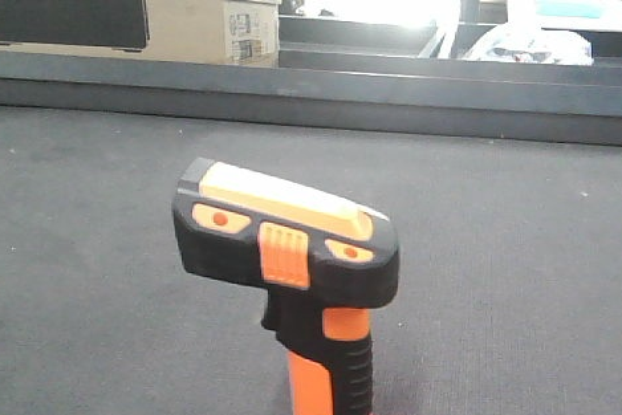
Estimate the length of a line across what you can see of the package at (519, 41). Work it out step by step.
Real span ≈ 26.9 cm
Endpoints: (477, 40), (590, 45)
Span in pixels = √((590 - 477)² + (45 - 40)²) = 113 px
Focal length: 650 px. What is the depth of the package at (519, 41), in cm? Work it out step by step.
Depth = focal length · real span / span in pixels = 650 · 26.9 / 113 = 154.7 cm
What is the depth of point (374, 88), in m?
0.90
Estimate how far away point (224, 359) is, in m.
0.48
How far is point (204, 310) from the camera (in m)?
0.54
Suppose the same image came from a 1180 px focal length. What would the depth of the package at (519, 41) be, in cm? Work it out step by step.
Depth = focal length · real span / span in pixels = 1180 · 26.9 / 113 = 280.9 cm
